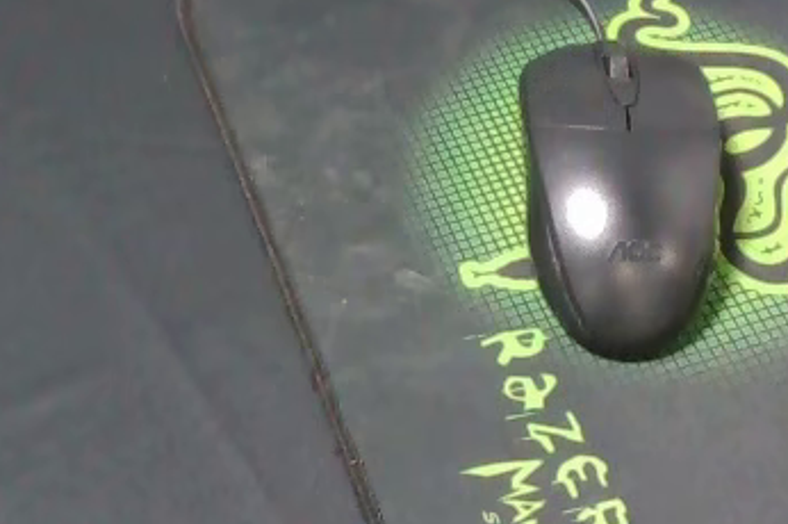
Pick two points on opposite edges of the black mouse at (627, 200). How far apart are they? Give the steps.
Real size ≈ 5.3 cm
Edges: (526, 206), (717, 195)
Size in the image = √((717 - 526)² + (206 - 195)²) = 191 px
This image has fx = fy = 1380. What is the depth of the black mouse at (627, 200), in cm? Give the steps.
Depth = focal length × real size / size in the image = 1380 × 5.3 / 191 = 38.3 cm
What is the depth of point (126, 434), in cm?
40.1
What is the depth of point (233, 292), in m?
0.426
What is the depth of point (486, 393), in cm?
40.0
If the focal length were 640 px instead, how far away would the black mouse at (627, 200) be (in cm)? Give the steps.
Depth = focal length × real size / size in the image = 640 × 5.3 / 191 = 17.8 cm
